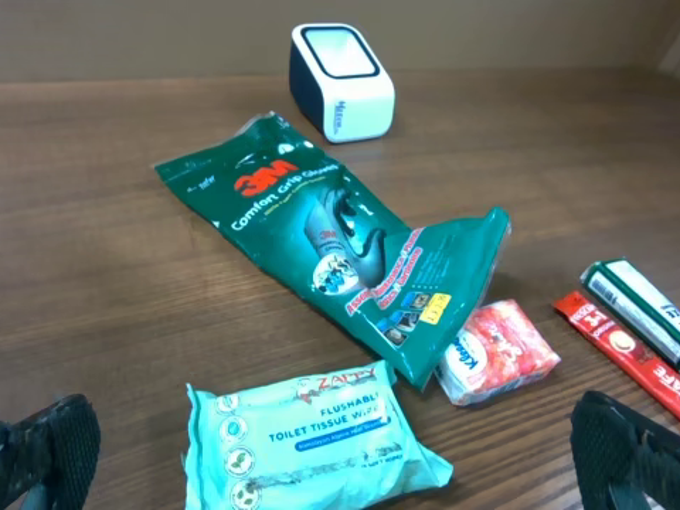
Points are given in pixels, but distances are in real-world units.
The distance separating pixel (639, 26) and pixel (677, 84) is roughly 0.13 m.
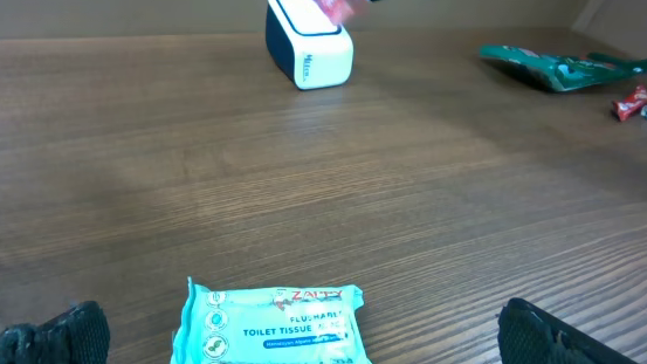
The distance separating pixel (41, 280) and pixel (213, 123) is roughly 0.23 m.
